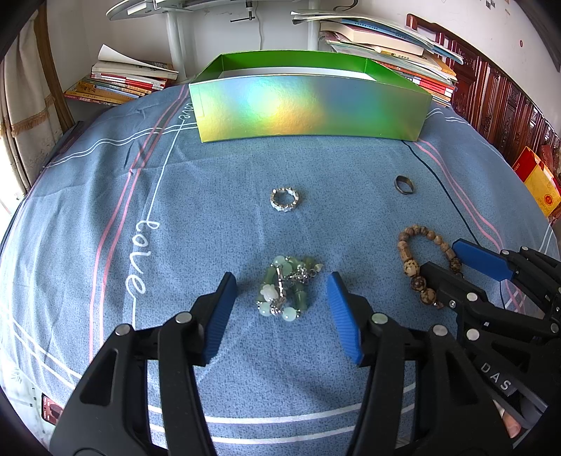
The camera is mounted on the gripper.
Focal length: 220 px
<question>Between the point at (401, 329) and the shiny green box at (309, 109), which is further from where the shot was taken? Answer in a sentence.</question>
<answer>The shiny green box at (309, 109) sits farther back.</answer>
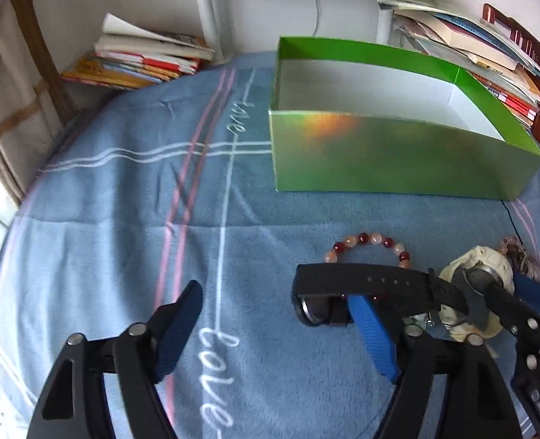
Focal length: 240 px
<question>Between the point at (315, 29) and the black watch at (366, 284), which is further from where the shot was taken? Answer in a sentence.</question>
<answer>The point at (315, 29) sits farther back.</answer>
